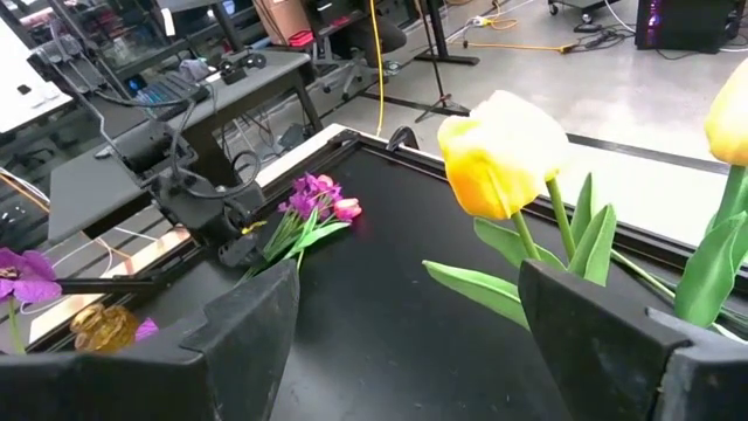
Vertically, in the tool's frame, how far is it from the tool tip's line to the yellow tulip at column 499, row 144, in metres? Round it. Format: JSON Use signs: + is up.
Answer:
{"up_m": 0.03}
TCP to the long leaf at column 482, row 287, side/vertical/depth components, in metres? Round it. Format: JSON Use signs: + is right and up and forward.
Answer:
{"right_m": 0.03, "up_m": -0.04, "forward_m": 0.05}
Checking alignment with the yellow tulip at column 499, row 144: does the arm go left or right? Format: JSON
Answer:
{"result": "right"}
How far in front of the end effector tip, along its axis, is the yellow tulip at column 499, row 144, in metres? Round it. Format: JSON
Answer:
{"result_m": 0.03}
